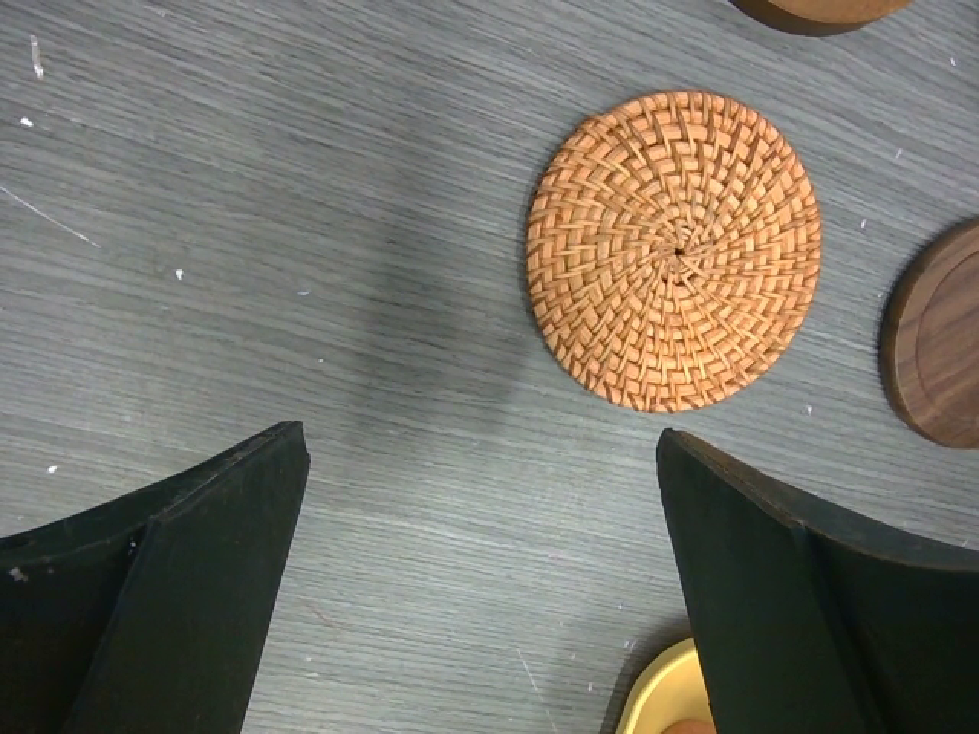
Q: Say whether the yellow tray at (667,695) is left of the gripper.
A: No
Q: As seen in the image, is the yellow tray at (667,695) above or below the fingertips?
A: Below
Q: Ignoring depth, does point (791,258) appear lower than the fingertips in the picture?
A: No
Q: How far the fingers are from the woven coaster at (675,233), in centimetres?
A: Approx. 10.2 centimetres
